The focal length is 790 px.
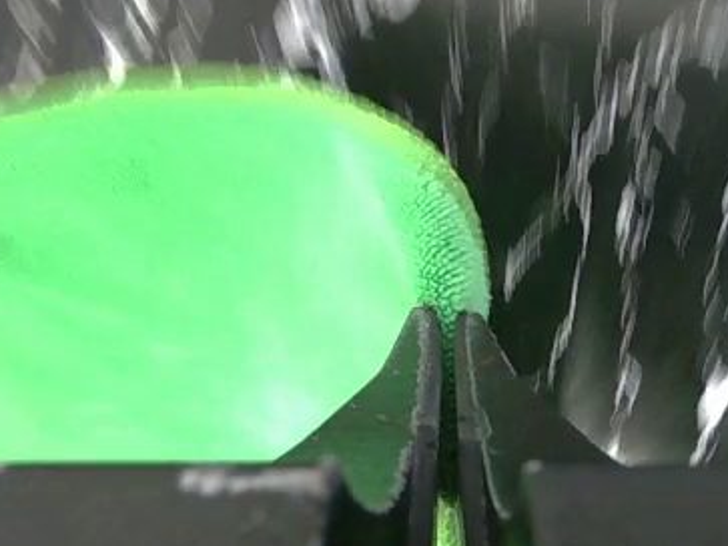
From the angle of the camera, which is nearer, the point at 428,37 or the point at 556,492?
the point at 556,492

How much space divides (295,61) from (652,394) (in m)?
0.224

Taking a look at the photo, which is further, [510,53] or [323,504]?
[510,53]

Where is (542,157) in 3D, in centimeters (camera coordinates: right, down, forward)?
(7.8, -5.1, 33.7)

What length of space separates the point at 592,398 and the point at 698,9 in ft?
0.564

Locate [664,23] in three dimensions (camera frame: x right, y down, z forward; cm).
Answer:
(12.8, -10.6, 31.7)

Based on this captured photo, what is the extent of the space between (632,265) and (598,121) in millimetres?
64

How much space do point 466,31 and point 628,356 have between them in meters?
0.161

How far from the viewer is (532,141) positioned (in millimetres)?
339

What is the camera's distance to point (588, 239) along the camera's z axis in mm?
331

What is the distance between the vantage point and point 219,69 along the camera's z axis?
1.289 feet

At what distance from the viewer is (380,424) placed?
0.093 m

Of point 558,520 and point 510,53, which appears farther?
point 510,53

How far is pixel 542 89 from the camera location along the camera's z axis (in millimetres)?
336

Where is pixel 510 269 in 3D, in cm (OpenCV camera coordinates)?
(6.5, -0.1, 34.4)

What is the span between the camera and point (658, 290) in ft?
1.055

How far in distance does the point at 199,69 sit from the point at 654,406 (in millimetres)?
268

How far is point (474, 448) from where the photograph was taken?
0.277ft

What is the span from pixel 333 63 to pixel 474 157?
8.3cm

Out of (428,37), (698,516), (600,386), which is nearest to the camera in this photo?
(698,516)

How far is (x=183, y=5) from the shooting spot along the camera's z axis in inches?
15.73

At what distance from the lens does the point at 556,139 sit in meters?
0.335

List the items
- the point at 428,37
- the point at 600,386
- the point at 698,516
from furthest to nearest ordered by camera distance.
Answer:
the point at 428,37 > the point at 600,386 > the point at 698,516
